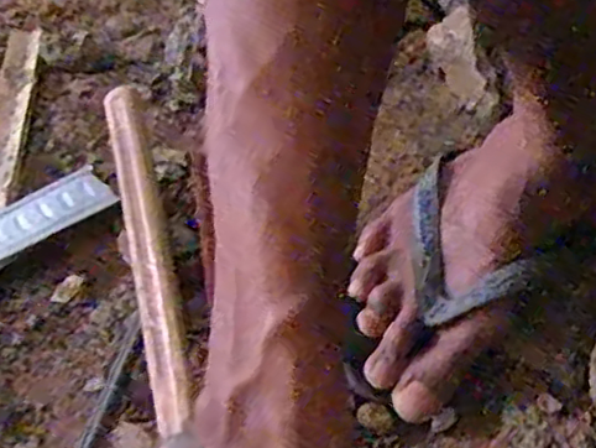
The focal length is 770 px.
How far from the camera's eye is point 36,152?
22.93 inches

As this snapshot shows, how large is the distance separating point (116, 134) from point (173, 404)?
0.204m

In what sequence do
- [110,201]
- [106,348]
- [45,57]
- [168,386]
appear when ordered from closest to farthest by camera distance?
[168,386] → [106,348] → [110,201] → [45,57]

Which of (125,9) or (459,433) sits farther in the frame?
(125,9)

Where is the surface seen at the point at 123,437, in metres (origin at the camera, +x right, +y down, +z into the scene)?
(-0.094, 0.115, 0.420)

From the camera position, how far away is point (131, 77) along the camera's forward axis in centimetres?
64.2

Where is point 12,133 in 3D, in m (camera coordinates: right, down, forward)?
(-0.214, -0.068, 0.592)

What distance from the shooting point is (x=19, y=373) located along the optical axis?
46.5 cm

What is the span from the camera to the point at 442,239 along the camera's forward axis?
448 mm

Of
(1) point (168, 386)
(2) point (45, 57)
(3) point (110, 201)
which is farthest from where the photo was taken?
(2) point (45, 57)

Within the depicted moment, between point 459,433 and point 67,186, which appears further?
point 67,186

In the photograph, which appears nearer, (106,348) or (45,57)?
(106,348)

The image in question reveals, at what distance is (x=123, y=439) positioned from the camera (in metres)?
0.419

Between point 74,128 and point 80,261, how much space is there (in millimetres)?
143

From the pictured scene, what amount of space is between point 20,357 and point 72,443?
0.071 meters

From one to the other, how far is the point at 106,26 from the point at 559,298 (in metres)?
0.456

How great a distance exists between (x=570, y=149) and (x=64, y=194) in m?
0.327

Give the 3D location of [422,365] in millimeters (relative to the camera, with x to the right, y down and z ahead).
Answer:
(68, 78, 421)

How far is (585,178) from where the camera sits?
17.06 inches

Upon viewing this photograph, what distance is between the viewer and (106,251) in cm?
51.0

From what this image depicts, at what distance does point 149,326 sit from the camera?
1.439 feet

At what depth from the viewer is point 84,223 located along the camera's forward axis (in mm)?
523

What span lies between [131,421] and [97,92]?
30.8cm
